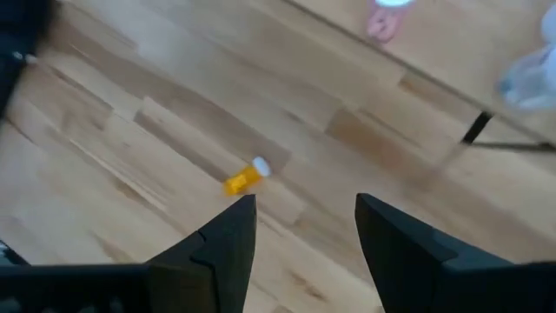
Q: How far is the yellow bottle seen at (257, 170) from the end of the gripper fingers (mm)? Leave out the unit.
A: 260
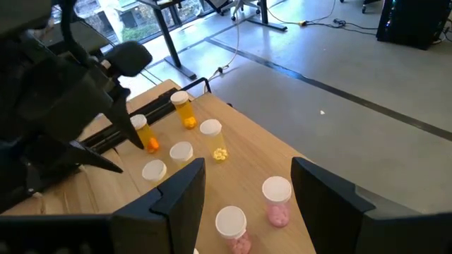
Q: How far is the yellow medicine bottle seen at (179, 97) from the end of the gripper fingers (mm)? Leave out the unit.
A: 262
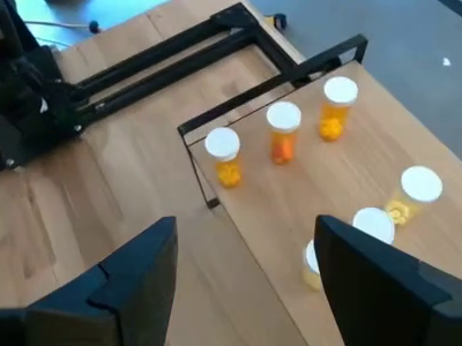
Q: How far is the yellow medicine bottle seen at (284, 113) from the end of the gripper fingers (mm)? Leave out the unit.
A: 199
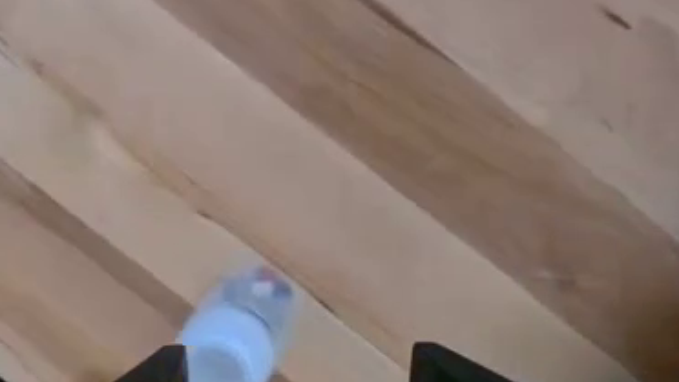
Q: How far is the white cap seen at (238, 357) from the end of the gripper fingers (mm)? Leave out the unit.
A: 68
